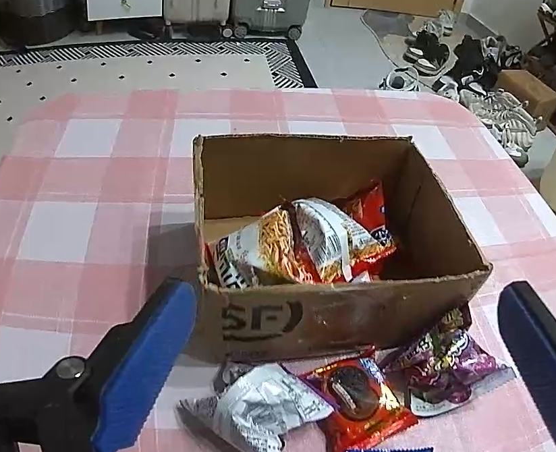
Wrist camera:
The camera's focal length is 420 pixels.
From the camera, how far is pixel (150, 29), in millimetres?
Estimated at 1645 mm.
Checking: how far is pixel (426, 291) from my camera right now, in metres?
0.271 m.
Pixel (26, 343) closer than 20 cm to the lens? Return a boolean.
false
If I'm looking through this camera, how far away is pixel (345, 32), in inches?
It's about 75.5 in away.
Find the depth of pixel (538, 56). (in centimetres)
About 150.9 cm.
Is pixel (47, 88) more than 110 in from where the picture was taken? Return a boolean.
false
